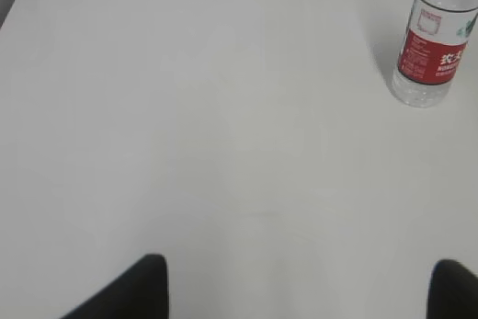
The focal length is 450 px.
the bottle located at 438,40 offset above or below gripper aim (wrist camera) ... up by 2 cm
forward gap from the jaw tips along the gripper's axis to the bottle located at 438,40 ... 33 cm
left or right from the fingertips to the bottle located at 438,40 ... right
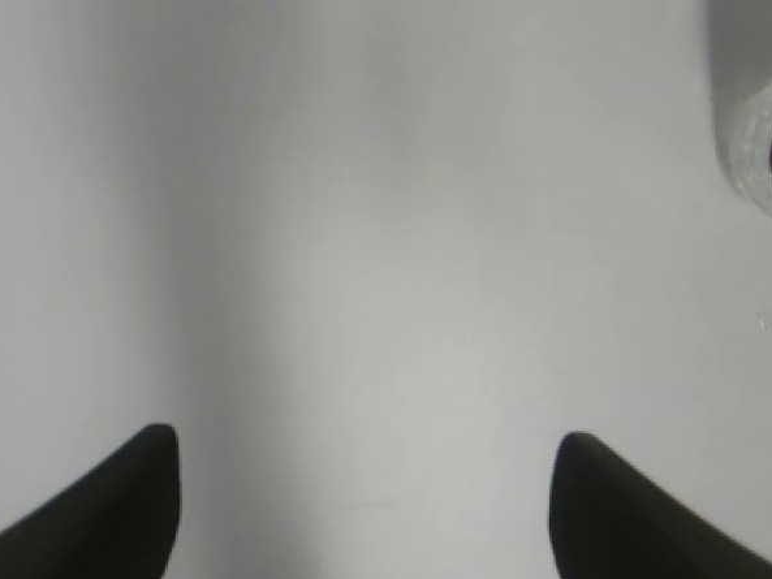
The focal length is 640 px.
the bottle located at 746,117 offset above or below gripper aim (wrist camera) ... up by 4 cm
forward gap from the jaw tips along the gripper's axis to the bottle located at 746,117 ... 18 cm
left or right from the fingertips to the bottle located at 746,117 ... right
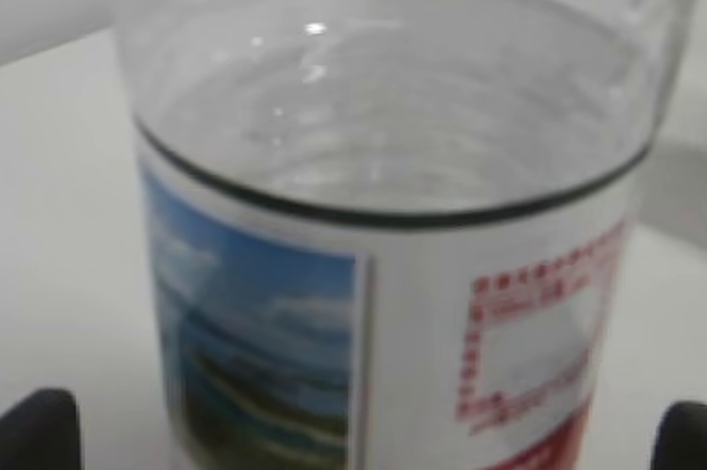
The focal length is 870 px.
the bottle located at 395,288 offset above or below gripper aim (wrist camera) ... up by 4 cm
